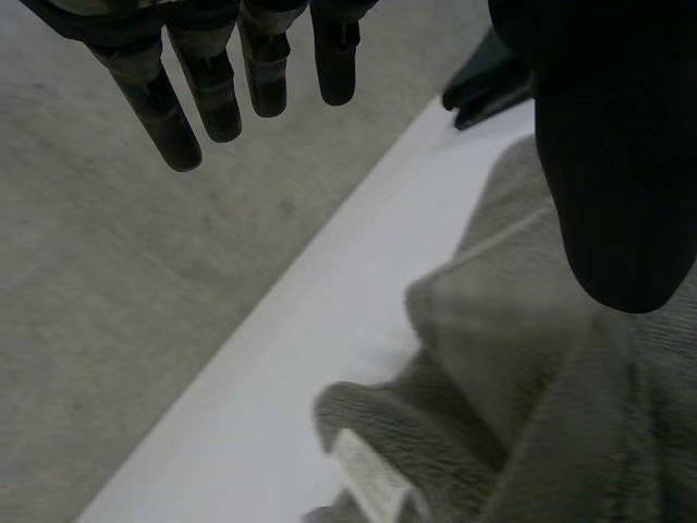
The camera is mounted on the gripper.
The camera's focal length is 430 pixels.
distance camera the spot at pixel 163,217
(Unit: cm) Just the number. 63.7
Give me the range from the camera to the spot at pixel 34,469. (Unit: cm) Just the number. 54.5
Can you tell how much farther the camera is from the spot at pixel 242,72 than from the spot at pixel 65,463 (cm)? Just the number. 14.0
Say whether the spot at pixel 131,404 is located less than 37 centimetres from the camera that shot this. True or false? False.
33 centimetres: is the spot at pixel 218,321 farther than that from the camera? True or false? True.
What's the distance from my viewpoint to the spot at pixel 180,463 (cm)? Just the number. 44.5
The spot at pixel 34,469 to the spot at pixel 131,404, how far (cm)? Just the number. 12.8
